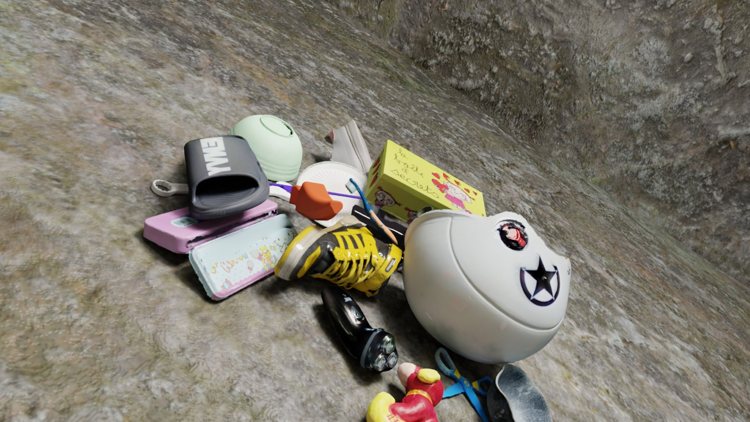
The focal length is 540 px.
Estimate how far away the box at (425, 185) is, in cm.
99.4
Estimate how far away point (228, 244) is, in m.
0.716
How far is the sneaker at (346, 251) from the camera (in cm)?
78.6
